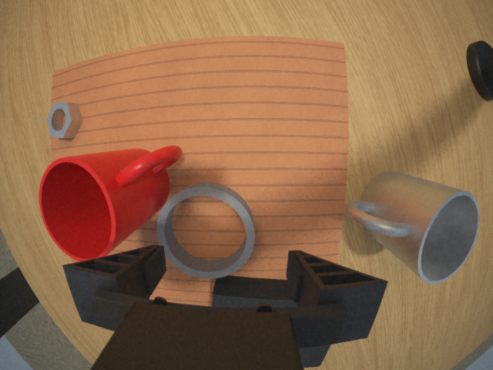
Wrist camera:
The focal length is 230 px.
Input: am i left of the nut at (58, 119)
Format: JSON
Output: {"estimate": false}
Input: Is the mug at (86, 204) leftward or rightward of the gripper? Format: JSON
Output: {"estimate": "left"}
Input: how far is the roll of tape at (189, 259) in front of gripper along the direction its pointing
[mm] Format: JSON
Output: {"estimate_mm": 93}
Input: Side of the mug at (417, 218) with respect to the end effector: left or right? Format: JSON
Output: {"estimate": "right"}
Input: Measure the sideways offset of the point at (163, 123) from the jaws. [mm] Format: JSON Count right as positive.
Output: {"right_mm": -67}
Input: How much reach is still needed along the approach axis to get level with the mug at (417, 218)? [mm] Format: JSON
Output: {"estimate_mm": 11}
